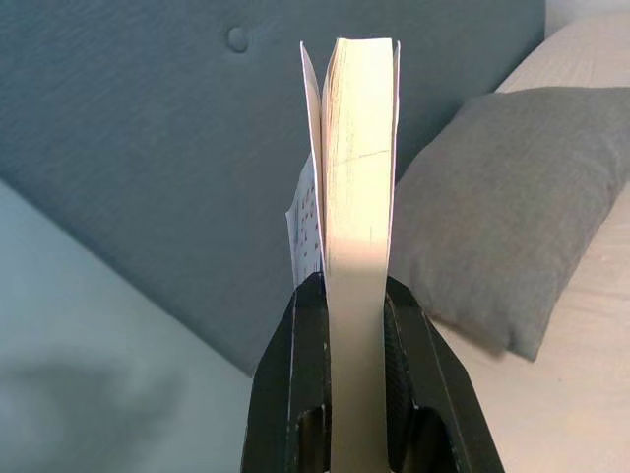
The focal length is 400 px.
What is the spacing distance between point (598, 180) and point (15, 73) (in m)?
0.521

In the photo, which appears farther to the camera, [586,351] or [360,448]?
[586,351]

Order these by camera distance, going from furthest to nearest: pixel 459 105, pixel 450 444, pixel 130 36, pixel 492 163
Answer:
pixel 459 105
pixel 492 163
pixel 130 36
pixel 450 444

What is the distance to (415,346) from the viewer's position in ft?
0.240

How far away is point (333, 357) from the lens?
0.266 feet

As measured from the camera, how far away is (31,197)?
0.285 meters

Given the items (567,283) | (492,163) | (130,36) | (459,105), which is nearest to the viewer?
(130,36)

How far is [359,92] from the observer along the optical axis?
93 millimetres

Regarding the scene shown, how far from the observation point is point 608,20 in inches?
32.62

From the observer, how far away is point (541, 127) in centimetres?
51.8

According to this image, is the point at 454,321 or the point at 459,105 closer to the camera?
the point at 454,321

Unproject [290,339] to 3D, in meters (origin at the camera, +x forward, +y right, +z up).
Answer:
(0.075, -0.004, -0.019)

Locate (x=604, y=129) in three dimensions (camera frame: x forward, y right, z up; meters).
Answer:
(0.491, 0.348, 0.126)

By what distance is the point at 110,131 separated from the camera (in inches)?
11.15

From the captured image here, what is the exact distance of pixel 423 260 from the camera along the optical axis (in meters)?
0.451

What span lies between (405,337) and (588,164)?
490 millimetres

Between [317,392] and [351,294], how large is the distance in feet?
0.074

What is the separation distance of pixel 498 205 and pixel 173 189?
336 mm

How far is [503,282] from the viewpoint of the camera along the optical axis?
0.391m

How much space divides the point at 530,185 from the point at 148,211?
0.395m

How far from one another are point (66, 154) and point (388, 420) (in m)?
0.278

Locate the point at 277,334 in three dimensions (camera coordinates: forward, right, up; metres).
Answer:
(0.076, -0.007, -0.019)

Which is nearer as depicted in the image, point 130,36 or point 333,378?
point 333,378
